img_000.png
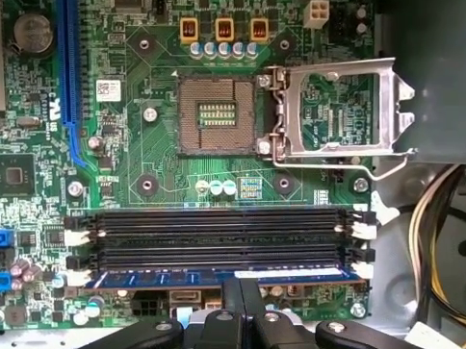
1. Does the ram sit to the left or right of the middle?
left
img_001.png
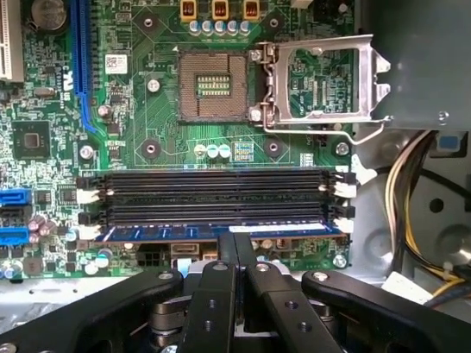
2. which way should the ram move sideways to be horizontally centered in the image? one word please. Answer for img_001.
right
